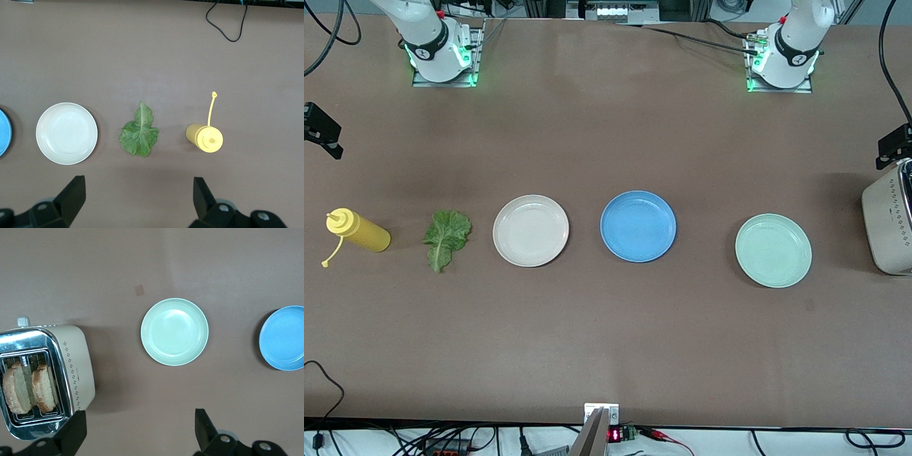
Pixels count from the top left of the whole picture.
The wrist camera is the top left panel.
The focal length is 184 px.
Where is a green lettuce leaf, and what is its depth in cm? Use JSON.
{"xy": [139, 135], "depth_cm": 58.0}
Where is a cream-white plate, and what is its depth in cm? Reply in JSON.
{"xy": [66, 133], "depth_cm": 59.5}
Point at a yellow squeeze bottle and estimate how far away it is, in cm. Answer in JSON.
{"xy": [205, 137], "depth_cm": 42.8}
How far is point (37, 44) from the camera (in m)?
0.604
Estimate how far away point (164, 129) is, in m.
0.599
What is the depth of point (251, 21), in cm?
59.5
